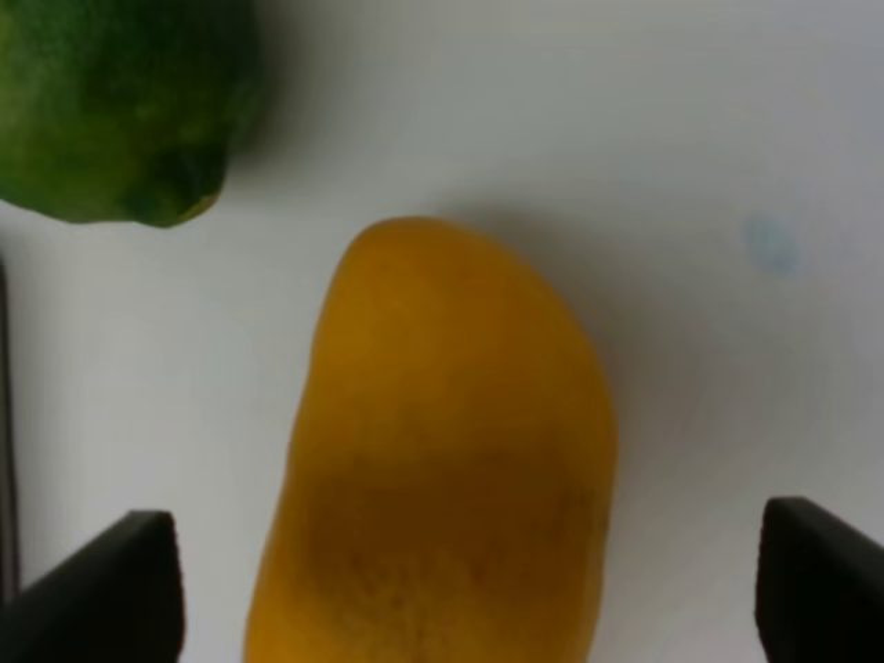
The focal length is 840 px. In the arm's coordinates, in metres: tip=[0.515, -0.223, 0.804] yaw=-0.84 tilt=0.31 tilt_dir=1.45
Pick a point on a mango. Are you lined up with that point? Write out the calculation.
Mango: at (442, 457)
Where the gripper would land: (476, 507)
Gap right in the picture ~ -0.007 m
Gap up in the picture ~ 0.007 m
Picture right, in the arm's axes = (cos(yaw), sin(yaw)) = (cos(-0.84), sin(-0.84)) = (0.667, -0.745)
Picture up, in the arm's axes = (-sin(yaw), cos(yaw)) = (0.745, 0.667)
Move = gap right * picture right + gap up * picture up = -0.007 * (0.667, -0.745) + 0.007 * (0.745, 0.667) = (0.001, 0.010) m
Target = tip + move = (0.515, -0.223) + (0.001, 0.010) = (0.516, -0.213) m
Distance to move = sqrt(0.001**2 + 0.010**2) = 0.010 m
Lined up (within 0.02 m)? 0.010 < 0.02, so yes
